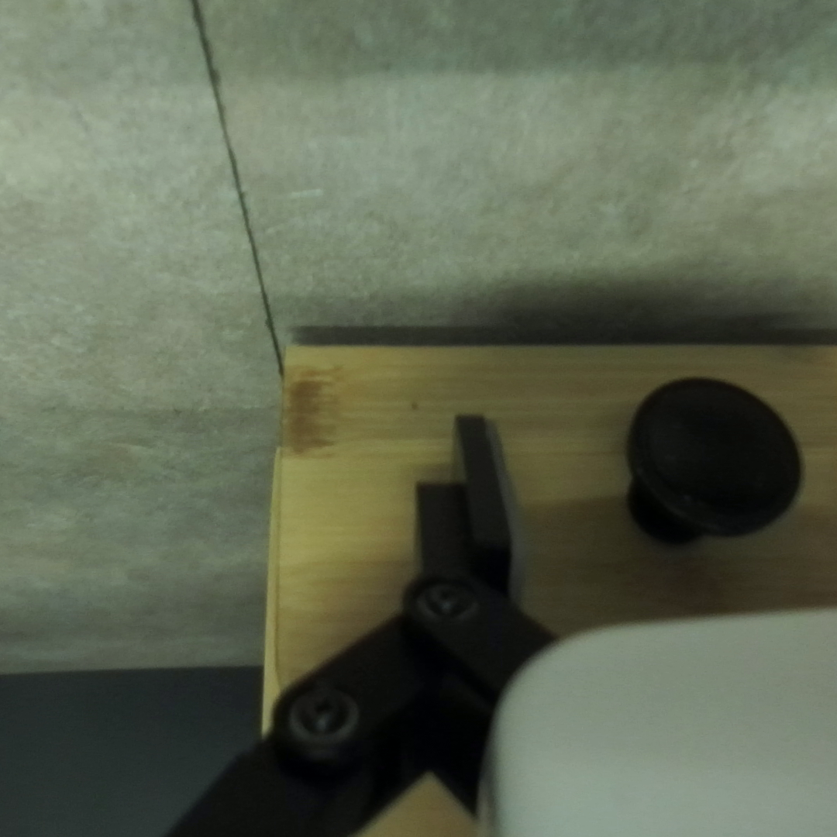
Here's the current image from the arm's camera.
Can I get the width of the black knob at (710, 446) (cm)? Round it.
3
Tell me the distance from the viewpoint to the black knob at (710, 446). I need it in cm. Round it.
16
